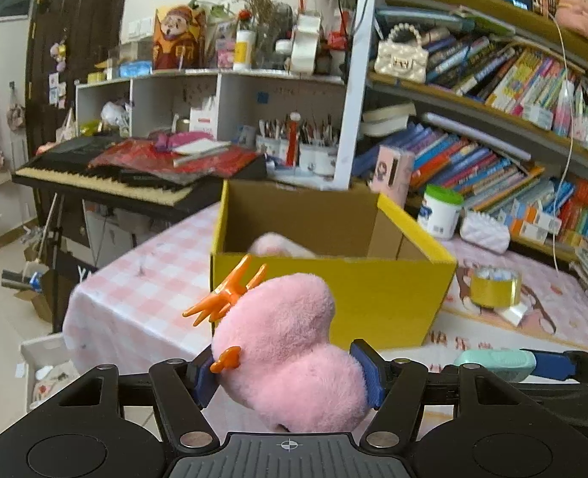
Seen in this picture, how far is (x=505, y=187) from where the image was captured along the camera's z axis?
0.719m

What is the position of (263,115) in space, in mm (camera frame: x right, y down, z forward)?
(-111, -455, 1109)

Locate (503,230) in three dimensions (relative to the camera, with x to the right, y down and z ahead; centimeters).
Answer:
(49.6, -3.2, 63.7)

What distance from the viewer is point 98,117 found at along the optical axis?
1193 millimetres

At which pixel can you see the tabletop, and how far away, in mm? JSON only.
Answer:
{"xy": [141, 291], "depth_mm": 379}

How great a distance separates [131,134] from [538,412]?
4.230 feet

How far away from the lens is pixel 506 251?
68.2 centimetres

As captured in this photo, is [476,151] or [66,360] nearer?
[476,151]

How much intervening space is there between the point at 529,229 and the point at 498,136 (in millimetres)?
268

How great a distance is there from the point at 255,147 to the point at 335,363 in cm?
103.9

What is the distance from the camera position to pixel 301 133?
973 millimetres

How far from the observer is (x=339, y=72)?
80.3 cm

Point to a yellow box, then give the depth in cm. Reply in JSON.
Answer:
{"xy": [382, 302], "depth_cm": 30.0}

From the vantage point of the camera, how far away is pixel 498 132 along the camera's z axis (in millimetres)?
717

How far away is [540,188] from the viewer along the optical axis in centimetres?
68.0

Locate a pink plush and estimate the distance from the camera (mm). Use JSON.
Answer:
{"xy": [289, 351], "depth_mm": 115}

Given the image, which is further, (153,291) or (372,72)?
(372,72)

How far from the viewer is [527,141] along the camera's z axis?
692mm

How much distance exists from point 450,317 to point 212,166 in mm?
597

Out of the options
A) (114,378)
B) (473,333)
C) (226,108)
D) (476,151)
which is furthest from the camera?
(226,108)
